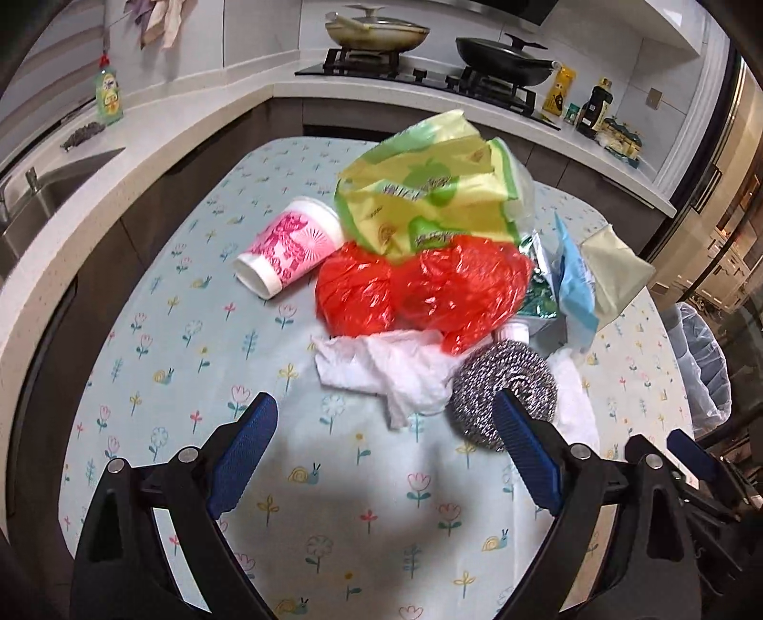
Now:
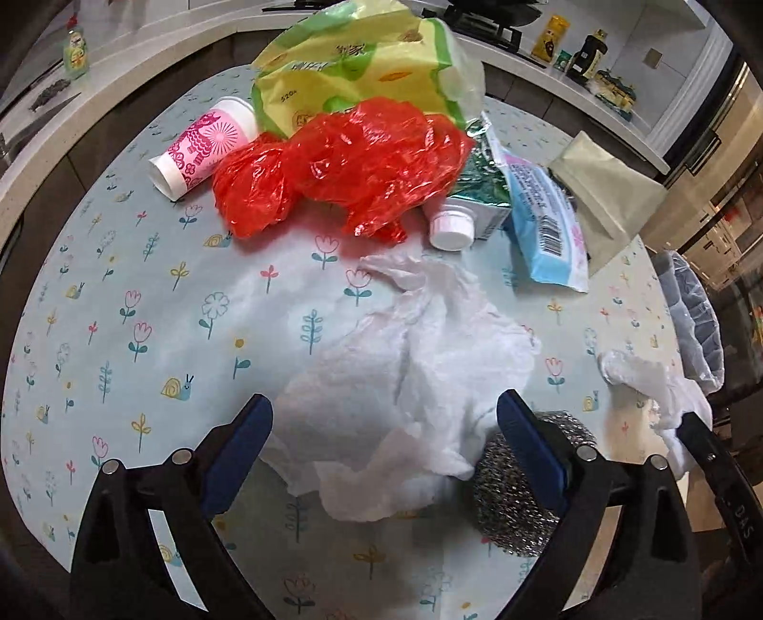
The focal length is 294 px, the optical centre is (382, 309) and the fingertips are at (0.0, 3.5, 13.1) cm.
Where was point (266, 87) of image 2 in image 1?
[354, 200]
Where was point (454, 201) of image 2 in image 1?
[517, 317]
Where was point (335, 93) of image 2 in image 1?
[419, 214]
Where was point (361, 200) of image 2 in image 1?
[459, 329]
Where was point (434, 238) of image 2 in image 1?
[502, 345]
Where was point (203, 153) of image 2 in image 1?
[297, 259]
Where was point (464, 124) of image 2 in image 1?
[519, 241]
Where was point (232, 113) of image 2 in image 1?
[317, 218]
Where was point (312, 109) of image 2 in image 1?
[396, 225]
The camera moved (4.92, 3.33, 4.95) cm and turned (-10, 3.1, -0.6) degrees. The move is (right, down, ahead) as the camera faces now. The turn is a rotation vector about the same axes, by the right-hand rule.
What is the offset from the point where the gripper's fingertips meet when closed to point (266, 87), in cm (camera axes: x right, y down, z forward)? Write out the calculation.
Match in image 1: (354, 200)
Lens distortion: too large to triangulate
Depth ~ 14.9 cm
Right of the camera ~ -8.1 cm
Down from the camera ~ -15.4 cm
Offset = (right, down, depth) - fingertips = (-8.1, -15.4, 14.9) - (0.0, 3.5, 13.1) = (-8.1, -18.9, 1.8) cm
Would the fingertips close on that exact spot? no
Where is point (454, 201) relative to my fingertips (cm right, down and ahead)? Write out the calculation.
Match in image 1: (517, 317)
Lens distortion: too large to triangulate
Depth ~ 15.9 cm
Right of the camera ~ 4.2 cm
Down from the camera ~ -6.3 cm
Offset = (right, down, depth) - fingertips = (4.2, -6.3, 15.9) - (0.0, 3.5, 13.1) = (4.2, -9.8, 2.8) cm
Would the fingertips close on that exact spot? no
